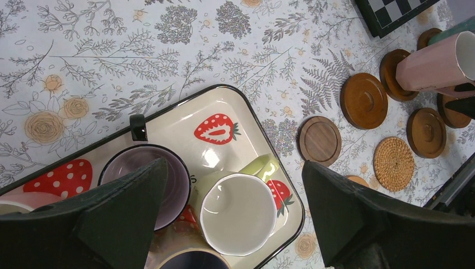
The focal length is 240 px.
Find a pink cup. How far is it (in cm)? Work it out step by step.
Position in the image: (437, 67)
Edges: (433, 44), (439, 88)
Size in pixels = √((439 - 433)² + (88 - 44)²) = 44 px
Real size ≈ 7.7 cm
Distance = focal length × real size / size in pixels = 240 × 7.7 / 44 = 42.0 cm
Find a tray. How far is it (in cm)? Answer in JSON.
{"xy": [172, 124], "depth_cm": 33.8}
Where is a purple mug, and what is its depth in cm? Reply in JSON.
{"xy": [137, 155], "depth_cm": 25.9}
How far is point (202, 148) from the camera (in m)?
0.350
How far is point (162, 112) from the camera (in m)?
0.321
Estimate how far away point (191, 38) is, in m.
0.361
